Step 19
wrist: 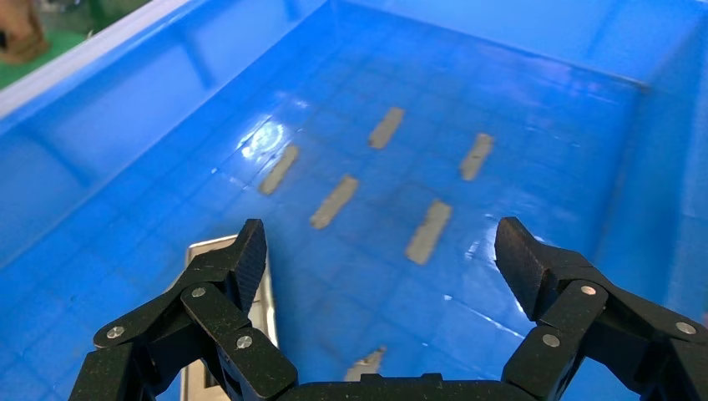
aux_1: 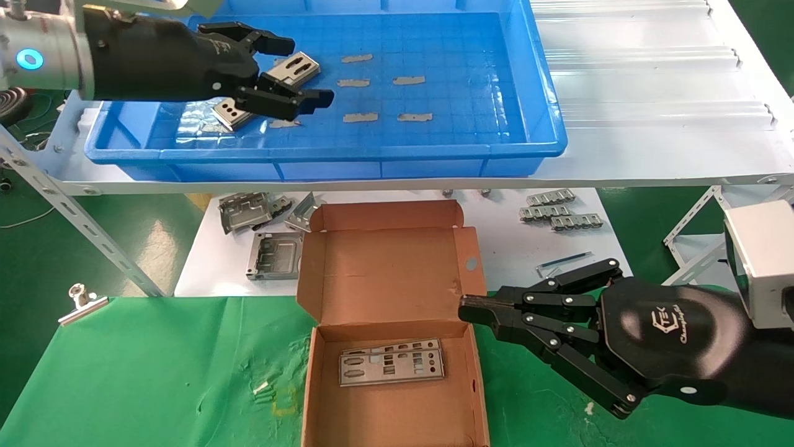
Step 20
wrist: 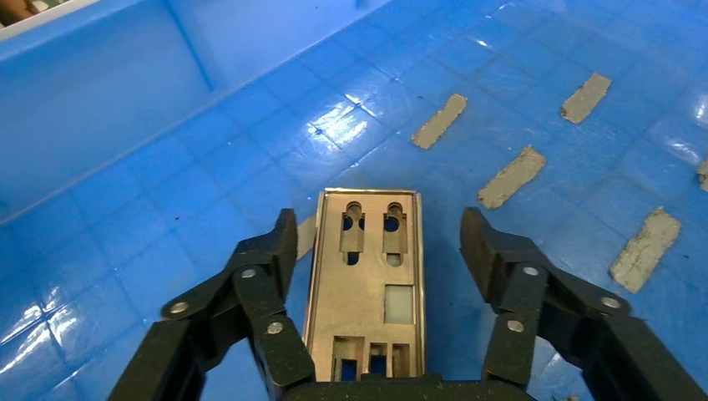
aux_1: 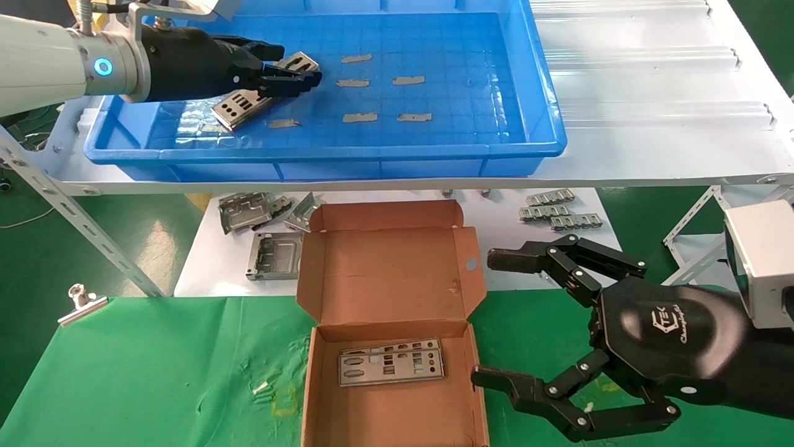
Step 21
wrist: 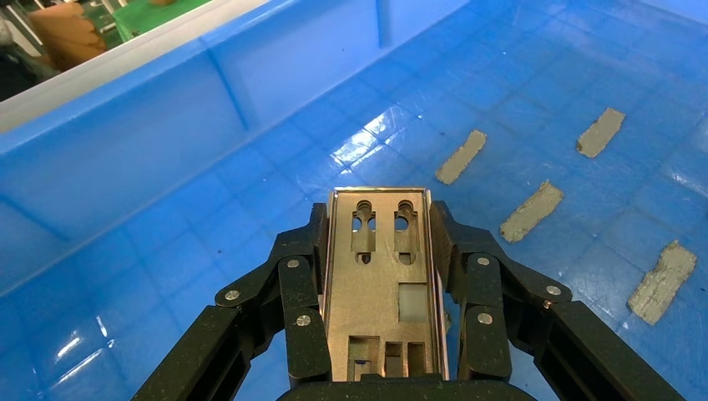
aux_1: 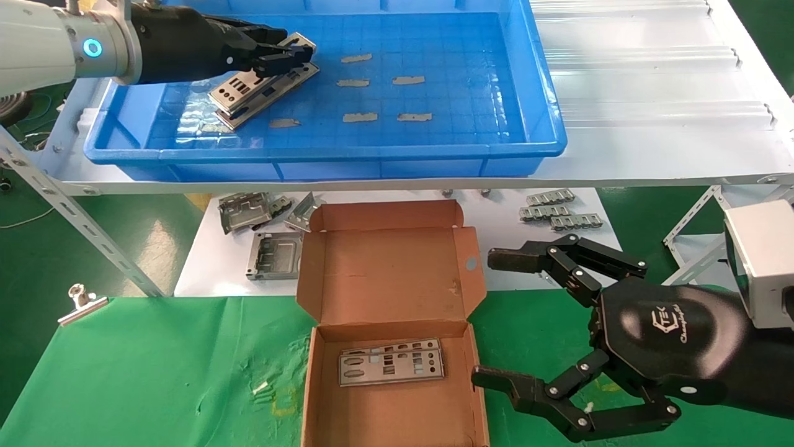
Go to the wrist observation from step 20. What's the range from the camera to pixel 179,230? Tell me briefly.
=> The camera is 18.7 centimeters from pixel 179,230.
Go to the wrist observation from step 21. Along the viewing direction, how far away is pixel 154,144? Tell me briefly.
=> Its depth is about 20.6 centimeters.
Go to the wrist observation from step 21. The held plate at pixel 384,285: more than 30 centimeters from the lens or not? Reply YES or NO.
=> NO
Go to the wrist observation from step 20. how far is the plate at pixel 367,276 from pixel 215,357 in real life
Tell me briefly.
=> Close to 7.0 centimeters.
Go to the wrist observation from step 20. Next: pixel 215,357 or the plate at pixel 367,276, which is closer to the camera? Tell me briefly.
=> Pixel 215,357 is in front.
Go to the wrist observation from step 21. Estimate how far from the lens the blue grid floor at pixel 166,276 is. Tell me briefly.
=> Roughly 20.1 centimeters.
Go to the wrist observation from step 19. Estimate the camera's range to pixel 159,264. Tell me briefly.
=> Close to 23.5 centimeters.
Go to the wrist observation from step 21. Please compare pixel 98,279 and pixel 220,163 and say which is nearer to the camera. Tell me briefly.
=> Pixel 98,279 is in front.
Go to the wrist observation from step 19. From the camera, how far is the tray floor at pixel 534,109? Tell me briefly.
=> The camera is 29.4 centimeters from the tray floor at pixel 534,109.
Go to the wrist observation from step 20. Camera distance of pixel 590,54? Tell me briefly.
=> Close to 23.1 centimeters.
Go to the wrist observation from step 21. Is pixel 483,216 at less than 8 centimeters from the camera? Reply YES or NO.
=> NO
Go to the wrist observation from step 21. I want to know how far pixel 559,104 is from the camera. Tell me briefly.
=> Its depth is about 24.1 centimeters.
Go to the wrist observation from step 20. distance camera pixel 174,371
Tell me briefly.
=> Depth: 8.3 centimeters.
